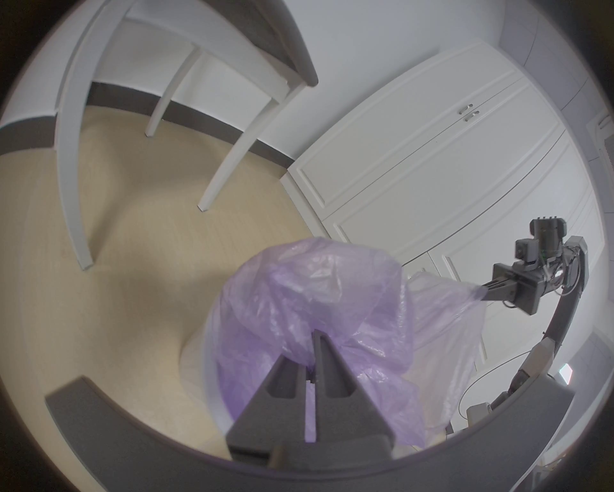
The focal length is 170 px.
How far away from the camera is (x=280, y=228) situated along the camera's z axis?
70.7 centimetres

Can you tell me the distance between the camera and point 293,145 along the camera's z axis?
1.052m

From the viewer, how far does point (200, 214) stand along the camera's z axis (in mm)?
421

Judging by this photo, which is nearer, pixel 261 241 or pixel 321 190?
pixel 261 241

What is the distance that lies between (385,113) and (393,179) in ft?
1.193

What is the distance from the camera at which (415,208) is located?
2.127 feet

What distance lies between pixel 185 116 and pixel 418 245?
3.850 feet

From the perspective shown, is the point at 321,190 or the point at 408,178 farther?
the point at 321,190

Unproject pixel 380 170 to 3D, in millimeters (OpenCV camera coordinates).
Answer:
(348, -359, 704)

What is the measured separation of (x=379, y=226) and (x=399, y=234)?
99 mm

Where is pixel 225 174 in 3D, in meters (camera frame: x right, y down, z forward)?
(-0.204, -0.182, 0.372)

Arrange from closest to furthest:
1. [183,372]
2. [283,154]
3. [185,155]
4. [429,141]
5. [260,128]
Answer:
1. [183,372]
2. [260,128]
3. [185,155]
4. [429,141]
5. [283,154]

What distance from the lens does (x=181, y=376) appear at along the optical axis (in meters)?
0.195

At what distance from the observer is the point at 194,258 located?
0.347m

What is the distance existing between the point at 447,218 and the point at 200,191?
961 millimetres

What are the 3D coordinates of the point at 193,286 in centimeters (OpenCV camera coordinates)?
(-24.6, 8.5, 31.1)

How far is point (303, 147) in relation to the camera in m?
1.115

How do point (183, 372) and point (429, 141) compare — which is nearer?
point (183, 372)

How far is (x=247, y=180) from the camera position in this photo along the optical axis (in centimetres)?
70.8

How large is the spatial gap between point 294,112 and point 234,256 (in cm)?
88.6

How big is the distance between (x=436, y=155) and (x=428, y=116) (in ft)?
0.696

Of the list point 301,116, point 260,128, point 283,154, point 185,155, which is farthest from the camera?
point 283,154

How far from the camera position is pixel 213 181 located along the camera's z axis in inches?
14.97
